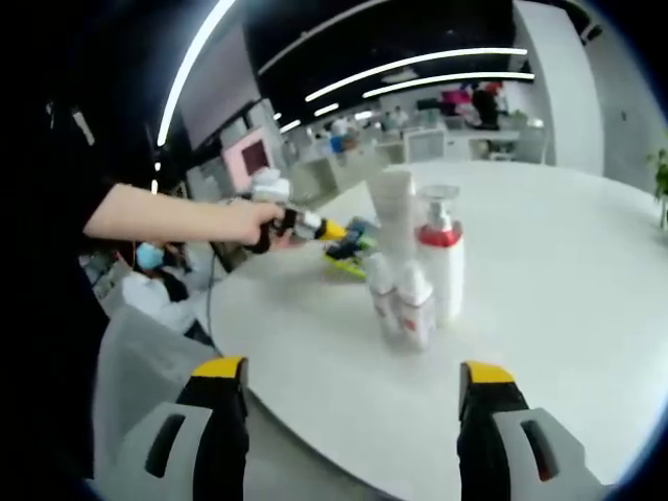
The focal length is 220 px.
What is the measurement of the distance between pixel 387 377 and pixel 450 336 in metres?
0.089

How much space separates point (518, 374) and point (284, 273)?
1.525ft

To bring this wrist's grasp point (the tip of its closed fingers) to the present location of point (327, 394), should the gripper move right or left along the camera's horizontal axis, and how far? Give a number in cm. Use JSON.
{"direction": "left", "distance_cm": 3.4}

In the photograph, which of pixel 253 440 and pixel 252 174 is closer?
pixel 253 440

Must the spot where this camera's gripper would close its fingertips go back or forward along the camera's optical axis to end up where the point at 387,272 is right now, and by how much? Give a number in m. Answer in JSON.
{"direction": "forward", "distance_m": 0.081}

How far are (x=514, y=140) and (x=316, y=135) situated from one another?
3568mm

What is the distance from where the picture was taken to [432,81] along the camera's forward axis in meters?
3.003

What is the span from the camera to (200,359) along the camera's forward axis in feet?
0.960

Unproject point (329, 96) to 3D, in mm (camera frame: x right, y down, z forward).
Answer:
(-376, -3474, 3729)

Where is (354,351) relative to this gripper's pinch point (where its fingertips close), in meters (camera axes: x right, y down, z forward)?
(-0.002, 0.058, 0.135)

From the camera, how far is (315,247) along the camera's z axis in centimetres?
54.2

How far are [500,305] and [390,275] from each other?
0.567ft

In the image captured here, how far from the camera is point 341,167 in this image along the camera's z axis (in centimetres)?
281.4

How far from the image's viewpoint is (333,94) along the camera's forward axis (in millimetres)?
3691

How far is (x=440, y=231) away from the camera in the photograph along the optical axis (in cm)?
19.0

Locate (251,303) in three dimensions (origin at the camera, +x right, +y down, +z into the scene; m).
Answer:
(-0.199, 0.088, 0.424)

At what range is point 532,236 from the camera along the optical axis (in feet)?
1.053

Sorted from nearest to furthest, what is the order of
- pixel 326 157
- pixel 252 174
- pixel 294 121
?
pixel 252 174 → pixel 326 157 → pixel 294 121

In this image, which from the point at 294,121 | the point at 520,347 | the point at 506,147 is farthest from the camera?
the point at 294,121

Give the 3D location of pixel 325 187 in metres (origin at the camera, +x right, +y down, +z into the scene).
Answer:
(-0.354, -1.187, 3.429)

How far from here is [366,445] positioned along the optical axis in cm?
15.8

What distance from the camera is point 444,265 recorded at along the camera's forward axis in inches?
7.76

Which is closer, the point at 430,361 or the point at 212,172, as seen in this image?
the point at 430,361

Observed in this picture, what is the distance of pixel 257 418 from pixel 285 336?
0.443ft

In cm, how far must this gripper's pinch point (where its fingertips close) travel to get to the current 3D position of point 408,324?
9.9

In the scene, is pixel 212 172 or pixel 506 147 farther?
pixel 212 172

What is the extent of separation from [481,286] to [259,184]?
38.6cm
